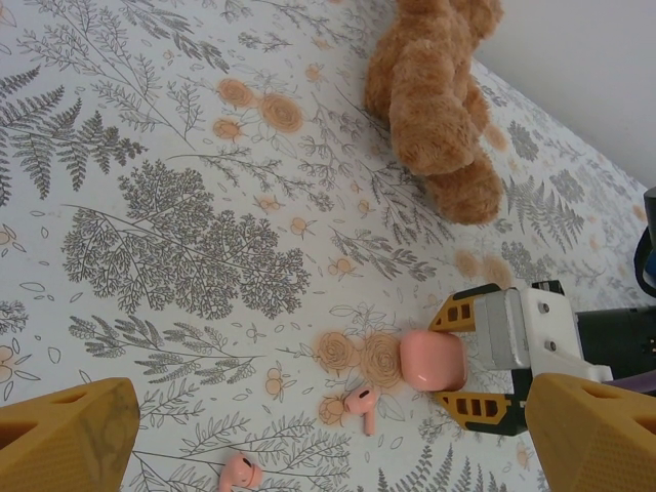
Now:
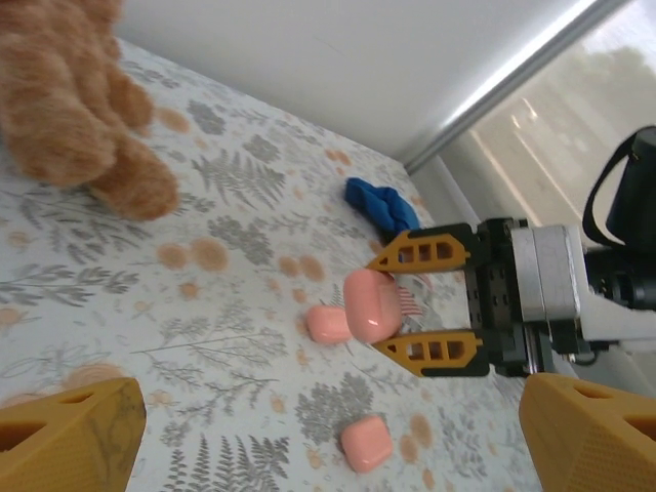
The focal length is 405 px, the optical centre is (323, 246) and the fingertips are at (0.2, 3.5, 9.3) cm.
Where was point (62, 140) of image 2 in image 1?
[443, 134]
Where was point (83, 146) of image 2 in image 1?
[458, 142]
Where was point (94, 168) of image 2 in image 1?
[455, 164]
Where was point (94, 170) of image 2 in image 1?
[453, 166]
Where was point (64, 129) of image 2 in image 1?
[448, 125]
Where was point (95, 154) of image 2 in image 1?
[463, 152]
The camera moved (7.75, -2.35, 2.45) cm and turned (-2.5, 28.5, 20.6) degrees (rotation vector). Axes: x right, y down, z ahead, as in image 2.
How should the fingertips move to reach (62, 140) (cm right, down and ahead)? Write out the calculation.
In image 1: (443, 134)
Lens distortion: small
Without the rotation = (443, 134) rotated by (2.5, -28.5, -20.6) degrees = (190, 115)
Parallax in x = 190 - 62 = 128 px
Pixels from centre = 190 - 323 = -133 px
Depth = (focal length * move right - pixels from centre * move ahead) / parallax = (405 * 7.75 - (-133) * 2.45) / 128 = (3138.75 - (-325.85)) / 128 = 3464.6 / 128 = 27.1 cm
Right of the camera: about -17.7 cm
Down from the camera: about -7.1 cm
From the fingertips = (right, down, depth) - fingertips = (-17.7, -7.1, 27.1) - (0.2, 3.5, 9.3) = (-17.9, -10.6, 17.8) cm
Would closing now pinch that exact spot? no
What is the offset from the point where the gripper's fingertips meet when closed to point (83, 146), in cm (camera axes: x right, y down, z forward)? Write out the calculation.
In image 1: (458, 142)
Lens distortion: small
Without the rotation = (458, 142) rotated by (2.5, -28.5, -20.6) degrees = (207, 120)
Parallax in x = 207 - 83 = 124 px
Pixels from centre = 207 - 323 = -116 px
Depth = (focal length * move right - pixels from centre * move ahead) / parallax = (405 * 7.75 - (-116) * 2.45) / 124 = (3138.75 - (-284.2)) / 124 = 3422.95 / 124 = 27.6 cm
Right of the camera: about -16.6 cm
Down from the camera: about -6.9 cm
From the fingertips = (right, down, depth) - fingertips = (-16.6, -6.9, 27.6) - (0.2, 3.5, 9.3) = (-16.8, -10.4, 18.3) cm
Would closing now pinch that exact spot? no
